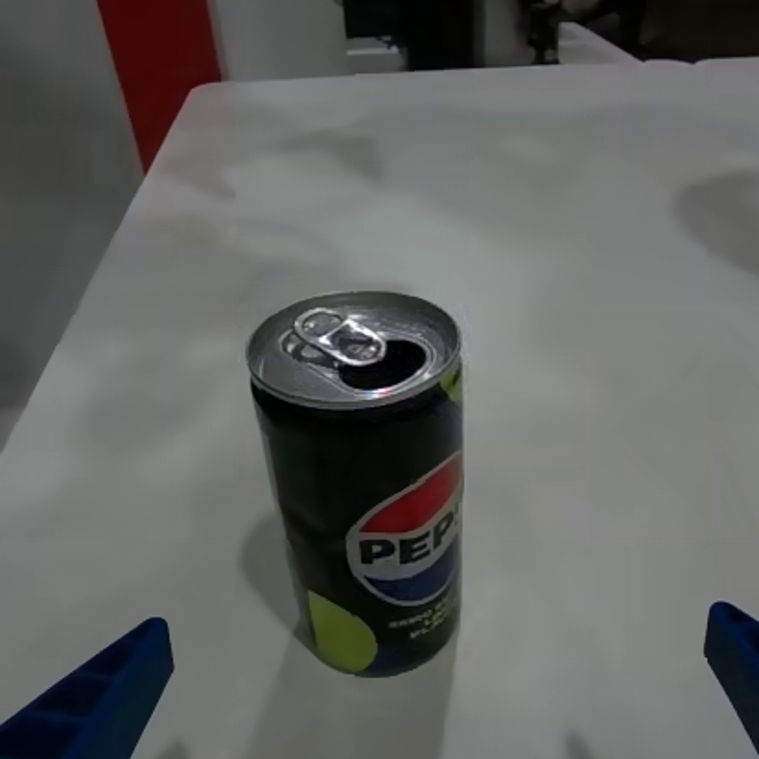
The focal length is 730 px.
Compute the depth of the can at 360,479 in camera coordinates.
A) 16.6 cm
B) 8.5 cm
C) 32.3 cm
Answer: A
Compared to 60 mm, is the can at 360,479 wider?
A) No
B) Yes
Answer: A
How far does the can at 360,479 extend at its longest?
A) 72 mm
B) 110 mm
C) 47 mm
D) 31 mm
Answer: B
